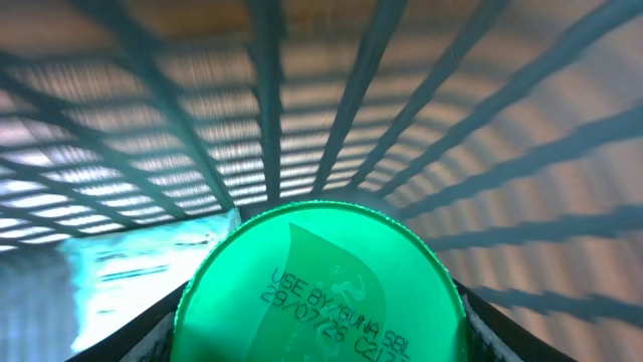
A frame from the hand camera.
(1) What's the as-the-crow-flies distance from the spot at <269, 60> to the spot at <154, 220>, in mm? Format: JSON
Solution: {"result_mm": 185}
(2) Of the spot at <269, 60> and the spot at <348, 178>, which sits deeper in the scene? Format: JSON
Solution: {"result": "spot at <348, 178>"}
(3) So how far away from us is the spot at <309, 116> in this picture, in mm? Format: JSON
Solution: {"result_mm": 148}
(4) Looking at this photo, what's the depth of the spot at <18, 341>, in mm? Format: JSON
Solution: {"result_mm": 232}
(5) Estimate how far from the lens the spot at <154, 220> is. Report lengths in mm. Format: JSON
Solution: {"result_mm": 240}
(6) What's the camera depth reading for the spot at <229, 308>, in mm? Format: JSON
Solution: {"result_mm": 72}
